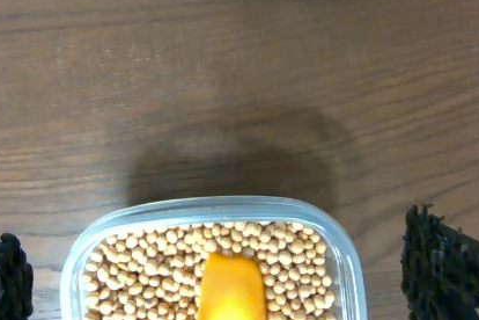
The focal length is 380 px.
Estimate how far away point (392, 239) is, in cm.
26.2
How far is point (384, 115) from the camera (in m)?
0.26
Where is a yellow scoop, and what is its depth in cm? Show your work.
Position in the image: (233, 299)
Opposite edges: (200, 295), (263, 295)
Apparent span = 263 - 200 = 63 px
Physical span ~ 3.3 cm
Distance = focal length * physical span / apparent span = 380 * 3.3 / 63 = 19.9 cm
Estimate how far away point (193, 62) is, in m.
0.27
